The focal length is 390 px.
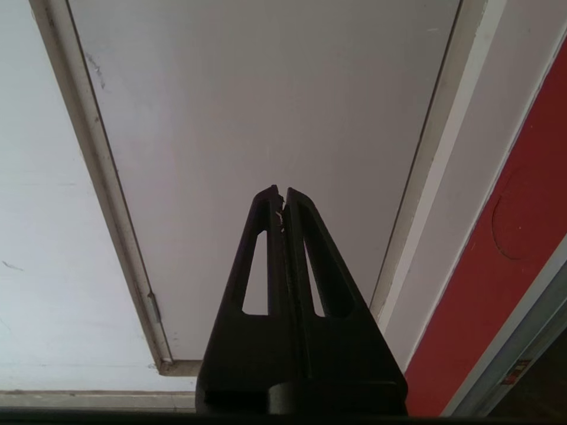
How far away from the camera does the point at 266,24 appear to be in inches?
19.97

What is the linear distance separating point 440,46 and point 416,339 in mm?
645

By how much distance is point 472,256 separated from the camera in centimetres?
70.3

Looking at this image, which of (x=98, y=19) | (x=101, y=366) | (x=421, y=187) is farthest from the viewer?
(x=101, y=366)

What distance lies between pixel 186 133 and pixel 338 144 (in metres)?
0.242

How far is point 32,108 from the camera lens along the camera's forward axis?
1.716 ft

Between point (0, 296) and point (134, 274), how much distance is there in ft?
1.008

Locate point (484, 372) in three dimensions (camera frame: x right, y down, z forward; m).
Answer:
(0.337, 0.271, 0.681)

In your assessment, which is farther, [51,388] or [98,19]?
[51,388]

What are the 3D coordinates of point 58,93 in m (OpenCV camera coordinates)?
(-0.316, -0.167, 0.512)

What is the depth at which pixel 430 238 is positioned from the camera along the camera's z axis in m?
0.721

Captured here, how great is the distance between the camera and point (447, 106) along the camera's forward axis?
597 millimetres

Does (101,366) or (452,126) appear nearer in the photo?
(452,126)

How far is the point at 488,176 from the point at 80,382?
1.123 meters

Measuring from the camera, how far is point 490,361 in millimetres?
658

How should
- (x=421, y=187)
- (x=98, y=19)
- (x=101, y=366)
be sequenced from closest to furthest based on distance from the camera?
1. (x=98, y=19)
2. (x=421, y=187)
3. (x=101, y=366)

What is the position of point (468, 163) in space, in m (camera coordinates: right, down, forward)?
(0.280, -0.075, 0.621)

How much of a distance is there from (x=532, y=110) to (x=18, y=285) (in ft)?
3.185

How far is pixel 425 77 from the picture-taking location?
572mm

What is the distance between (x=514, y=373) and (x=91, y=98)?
813 mm

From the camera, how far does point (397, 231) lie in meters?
0.761

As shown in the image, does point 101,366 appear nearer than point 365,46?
No

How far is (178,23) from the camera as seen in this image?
1.629 feet
